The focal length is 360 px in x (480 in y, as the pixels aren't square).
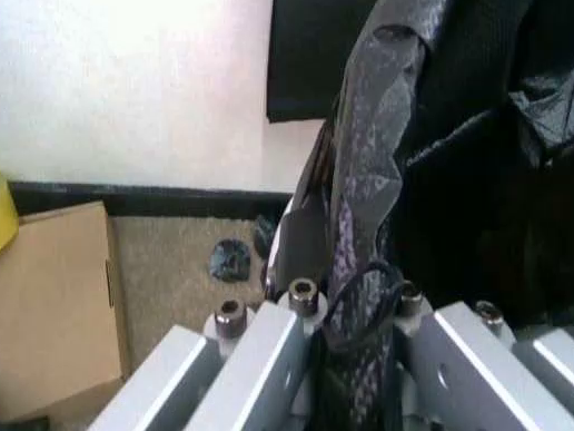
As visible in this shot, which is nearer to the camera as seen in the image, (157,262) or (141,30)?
(141,30)

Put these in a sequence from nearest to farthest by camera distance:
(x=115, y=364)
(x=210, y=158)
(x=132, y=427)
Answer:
(x=132, y=427), (x=115, y=364), (x=210, y=158)

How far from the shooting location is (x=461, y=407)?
73 millimetres

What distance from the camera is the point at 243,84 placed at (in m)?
0.414

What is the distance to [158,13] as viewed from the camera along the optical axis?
0.349 m

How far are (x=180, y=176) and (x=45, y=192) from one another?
175 millimetres

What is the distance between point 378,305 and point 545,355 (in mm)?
35

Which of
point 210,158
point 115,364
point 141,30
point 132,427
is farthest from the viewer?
point 210,158

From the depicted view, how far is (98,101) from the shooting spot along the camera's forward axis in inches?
16.13

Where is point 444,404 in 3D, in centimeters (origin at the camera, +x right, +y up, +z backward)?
(3.5, -3.2, -7.9)

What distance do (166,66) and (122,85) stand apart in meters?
0.054

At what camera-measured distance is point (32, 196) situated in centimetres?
48.8

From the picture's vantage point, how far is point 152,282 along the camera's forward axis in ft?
1.710

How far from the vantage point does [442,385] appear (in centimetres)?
7.8

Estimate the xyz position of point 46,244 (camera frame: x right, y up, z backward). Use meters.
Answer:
(-0.298, -0.027, -0.455)

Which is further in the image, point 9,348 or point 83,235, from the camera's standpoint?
point 83,235

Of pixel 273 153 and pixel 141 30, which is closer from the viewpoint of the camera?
pixel 141 30

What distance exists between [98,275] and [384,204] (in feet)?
1.481

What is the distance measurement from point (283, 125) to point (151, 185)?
20.2cm

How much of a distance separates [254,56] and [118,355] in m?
0.298

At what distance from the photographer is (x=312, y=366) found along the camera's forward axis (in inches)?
3.68

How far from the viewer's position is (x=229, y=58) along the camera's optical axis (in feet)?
1.275

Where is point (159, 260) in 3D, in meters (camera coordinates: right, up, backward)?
(-0.186, -0.049, -0.536)
